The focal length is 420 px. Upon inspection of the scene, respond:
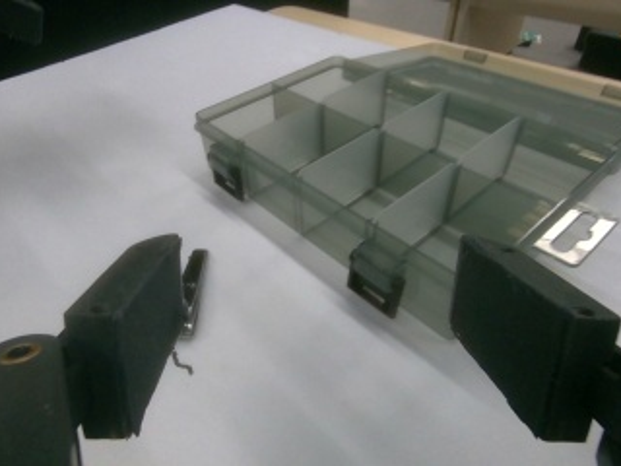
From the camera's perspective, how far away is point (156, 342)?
80 mm

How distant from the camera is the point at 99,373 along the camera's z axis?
0.065 meters

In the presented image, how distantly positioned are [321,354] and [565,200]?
12.4 cm

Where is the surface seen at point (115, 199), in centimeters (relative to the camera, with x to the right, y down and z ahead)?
(-12.9, -2.2, 26.8)

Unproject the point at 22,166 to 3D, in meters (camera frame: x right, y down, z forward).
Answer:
(-0.216, -0.050, 0.299)

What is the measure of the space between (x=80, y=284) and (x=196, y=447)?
0.113 metres

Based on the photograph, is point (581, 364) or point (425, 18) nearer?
point (581, 364)

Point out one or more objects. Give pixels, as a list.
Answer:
- nail clipper [193, 292]
- box [410, 175]

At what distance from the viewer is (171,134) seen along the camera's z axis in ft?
1.074

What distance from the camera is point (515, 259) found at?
0.290 feet

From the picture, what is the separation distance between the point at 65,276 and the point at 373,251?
0.545ft

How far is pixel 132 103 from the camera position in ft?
1.207

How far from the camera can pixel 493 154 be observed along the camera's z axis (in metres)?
0.241

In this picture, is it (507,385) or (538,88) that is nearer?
(507,385)

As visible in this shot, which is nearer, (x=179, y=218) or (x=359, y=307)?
(x=359, y=307)

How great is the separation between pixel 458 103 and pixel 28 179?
29.7 centimetres

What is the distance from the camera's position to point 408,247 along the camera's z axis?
0.170m

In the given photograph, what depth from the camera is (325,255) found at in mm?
229
